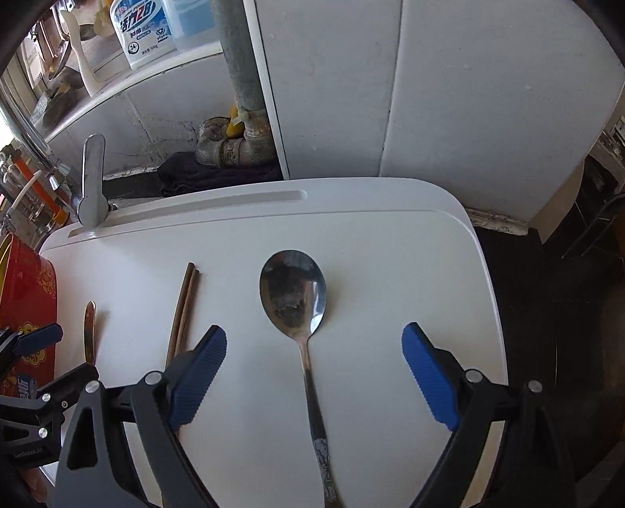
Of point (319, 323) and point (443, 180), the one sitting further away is point (443, 180).
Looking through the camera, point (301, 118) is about 16.9cm away.
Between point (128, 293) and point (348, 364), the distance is 17.7cm.
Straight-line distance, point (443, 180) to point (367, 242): 11.1cm.
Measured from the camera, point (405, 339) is 10.6cm away.
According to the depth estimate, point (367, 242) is 15.9cm from the camera.
